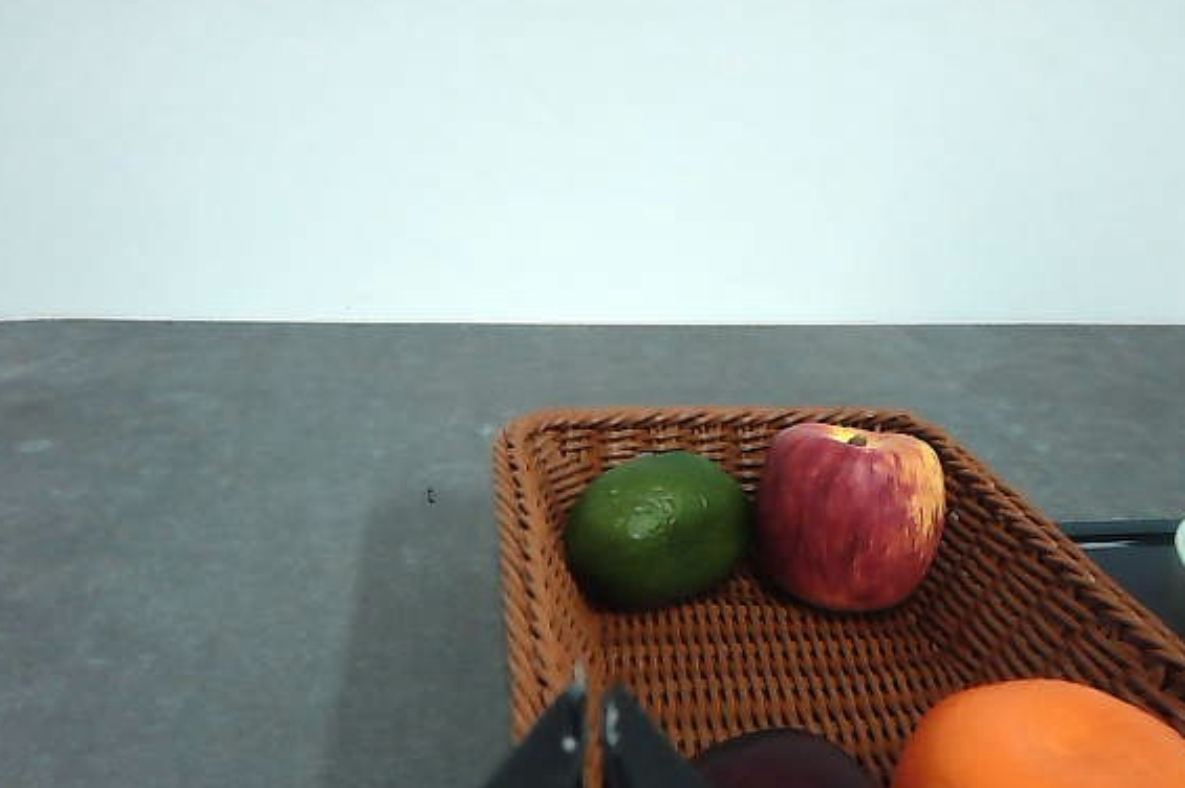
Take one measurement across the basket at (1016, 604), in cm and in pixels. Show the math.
Real size ~ 20.9 cm
Opposite edges: (500, 543), (1179, 639)
Size in the image = sqrt((1179 - 500)**2 + (639 - 543)**2) = 686 px
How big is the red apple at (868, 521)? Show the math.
Real size ~ 6.7 cm
Opposite edges: (757, 507), (940, 531)
Size in the image = sqrt((940 - 757)**2 + (531 - 507)**2) = 185 px
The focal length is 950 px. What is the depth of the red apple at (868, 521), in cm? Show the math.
Depth = focal length * real size / size in the image = 950 * 6.7 / 185 = 34.4 cm
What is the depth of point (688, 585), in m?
0.361
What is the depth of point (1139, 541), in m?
0.457
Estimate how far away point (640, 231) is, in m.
0.714
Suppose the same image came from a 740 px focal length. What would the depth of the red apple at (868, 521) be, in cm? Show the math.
Depth = focal length * real size / size in the image = 740 * 6.7 / 185 = 26.8 cm
